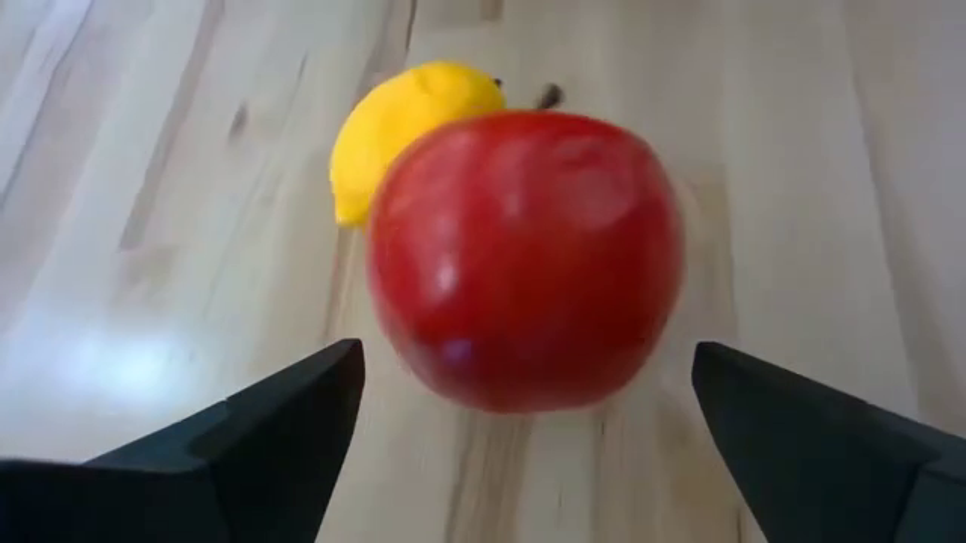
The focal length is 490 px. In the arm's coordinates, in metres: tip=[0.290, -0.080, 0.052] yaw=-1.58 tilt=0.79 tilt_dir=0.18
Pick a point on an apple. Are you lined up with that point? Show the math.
Apple: at (521, 257)
Going straight down, the gripper lands at: (532, 362)
Offset right in the picture ≈ 0.002 m
Offset up in the picture ≈ 0.009 m
Picture right, in the arm's axes = (cos(yaw), sin(yaw)) = (cos(-1.58), sin(-1.58)) = (-0.009, -1.000)
Picture up, in the arm's axes = (-sin(yaw), cos(yaw)) = (1.000, -0.009)
Move = offset right * picture right + offset up * picture up = 0.002 * (-0.009, -1.000) + 0.009 * (1.000, -0.009) = (0.009, -0.002) m
Target = tip + move = (0.290, -0.080) + (0.009, -0.002) = (0.299, -0.082) m
Length of the move = sqrt(0.009^2 + (-0.002)^2) = 0.009 m
Lined up (within 0.02 m)? 0.009 < 0.02, so yes
